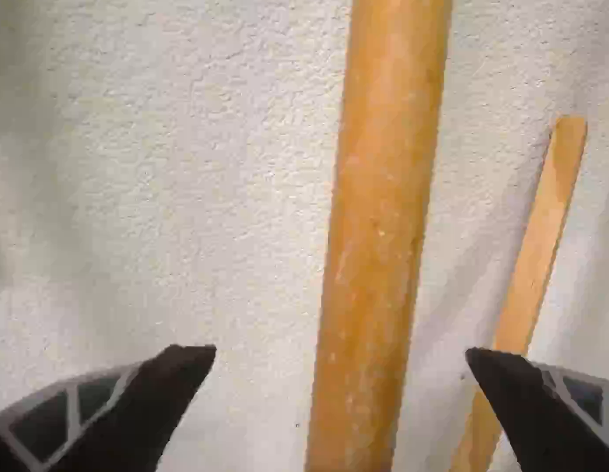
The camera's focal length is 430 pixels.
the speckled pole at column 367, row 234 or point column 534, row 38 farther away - point column 534, row 38
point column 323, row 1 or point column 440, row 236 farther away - point column 440, row 236
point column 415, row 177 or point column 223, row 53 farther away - point column 223, row 53
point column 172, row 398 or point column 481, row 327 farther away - point column 481, row 327
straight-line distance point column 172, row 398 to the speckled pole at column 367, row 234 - 0.059 meters
